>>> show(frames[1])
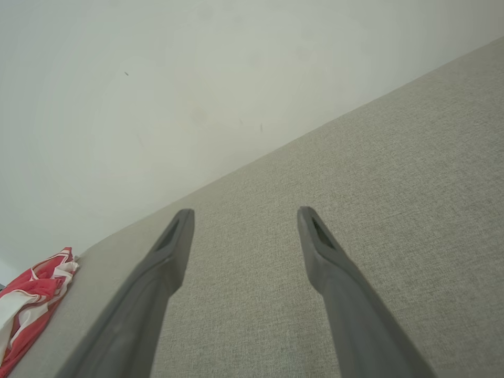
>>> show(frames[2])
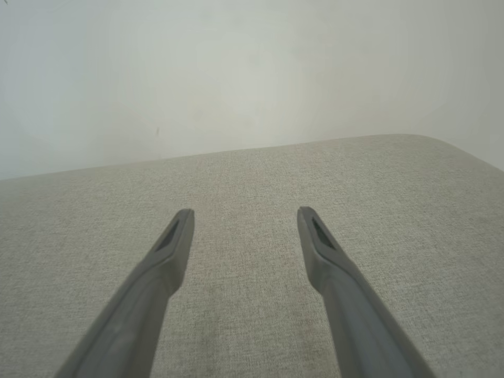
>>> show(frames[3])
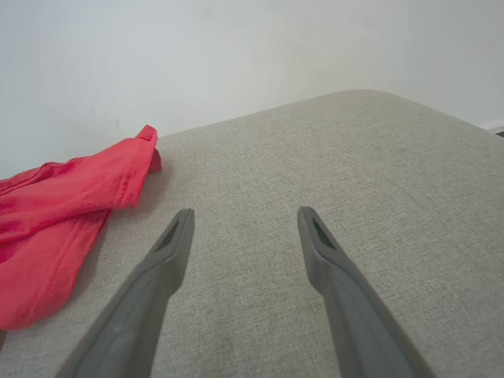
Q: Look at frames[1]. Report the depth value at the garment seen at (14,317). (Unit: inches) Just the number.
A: 15.4
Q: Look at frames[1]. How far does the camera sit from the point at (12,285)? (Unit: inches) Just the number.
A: 18.8
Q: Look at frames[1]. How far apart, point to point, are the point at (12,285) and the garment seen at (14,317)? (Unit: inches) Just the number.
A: 4.6
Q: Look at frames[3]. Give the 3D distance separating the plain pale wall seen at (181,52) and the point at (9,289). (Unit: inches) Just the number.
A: 20.1
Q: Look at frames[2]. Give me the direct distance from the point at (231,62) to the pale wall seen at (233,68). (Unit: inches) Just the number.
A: 0.4
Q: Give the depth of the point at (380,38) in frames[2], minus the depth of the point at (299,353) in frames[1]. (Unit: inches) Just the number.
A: 13.9
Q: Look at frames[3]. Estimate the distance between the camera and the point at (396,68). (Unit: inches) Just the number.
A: 25.0
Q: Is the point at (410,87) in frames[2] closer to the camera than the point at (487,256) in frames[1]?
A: No
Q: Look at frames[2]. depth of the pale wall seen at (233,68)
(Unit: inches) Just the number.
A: 20.5
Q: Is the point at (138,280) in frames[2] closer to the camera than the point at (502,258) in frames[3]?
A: Yes
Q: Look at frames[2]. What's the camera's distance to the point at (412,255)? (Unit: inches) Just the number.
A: 7.3
